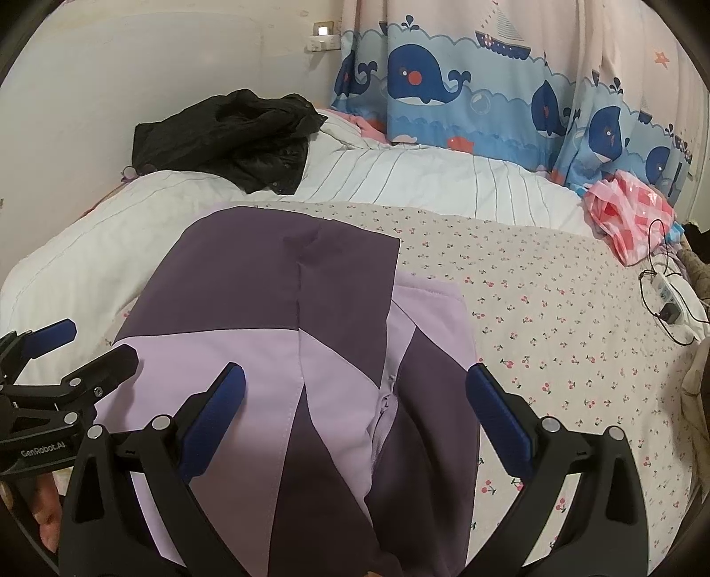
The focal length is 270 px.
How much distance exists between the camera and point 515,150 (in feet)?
2.635

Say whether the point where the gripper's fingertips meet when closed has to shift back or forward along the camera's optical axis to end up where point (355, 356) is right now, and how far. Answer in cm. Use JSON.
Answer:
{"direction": "forward", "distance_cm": 2.7}

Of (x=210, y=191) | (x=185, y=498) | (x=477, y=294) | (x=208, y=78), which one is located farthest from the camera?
(x=208, y=78)

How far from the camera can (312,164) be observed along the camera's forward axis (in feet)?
2.427

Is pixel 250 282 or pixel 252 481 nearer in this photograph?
pixel 252 481

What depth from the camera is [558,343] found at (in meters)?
0.319

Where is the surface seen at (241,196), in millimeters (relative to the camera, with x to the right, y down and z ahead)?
(-278, -237, 622)

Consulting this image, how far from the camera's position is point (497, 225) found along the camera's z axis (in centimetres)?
57.3

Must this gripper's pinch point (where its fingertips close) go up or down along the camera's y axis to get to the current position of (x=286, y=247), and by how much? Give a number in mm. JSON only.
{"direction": "up", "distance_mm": 69}

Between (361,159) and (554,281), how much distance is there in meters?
0.625

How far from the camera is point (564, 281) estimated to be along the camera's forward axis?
0.419m

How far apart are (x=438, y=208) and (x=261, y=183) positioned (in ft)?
1.490

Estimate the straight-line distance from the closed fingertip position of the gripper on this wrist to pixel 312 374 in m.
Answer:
0.027

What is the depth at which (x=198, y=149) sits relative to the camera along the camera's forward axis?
1.779ft

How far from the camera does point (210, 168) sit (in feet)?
1.980

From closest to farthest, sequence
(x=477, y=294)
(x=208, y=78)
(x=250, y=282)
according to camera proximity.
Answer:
(x=250, y=282) → (x=477, y=294) → (x=208, y=78)

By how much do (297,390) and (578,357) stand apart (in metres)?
0.397

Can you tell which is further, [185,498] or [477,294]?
[477,294]

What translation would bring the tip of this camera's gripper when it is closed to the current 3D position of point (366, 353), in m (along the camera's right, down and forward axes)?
(0.007, 0.000, 0.032)

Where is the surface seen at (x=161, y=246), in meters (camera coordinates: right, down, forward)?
(-0.340, -0.081, 0.402)

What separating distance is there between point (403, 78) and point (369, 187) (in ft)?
1.624

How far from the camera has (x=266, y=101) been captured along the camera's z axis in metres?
0.625

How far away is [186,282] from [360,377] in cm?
13.1

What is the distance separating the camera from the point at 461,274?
0.422 m

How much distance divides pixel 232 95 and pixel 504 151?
948 millimetres

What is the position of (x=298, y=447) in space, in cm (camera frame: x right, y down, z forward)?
(-2.6, 7.6, 11.8)
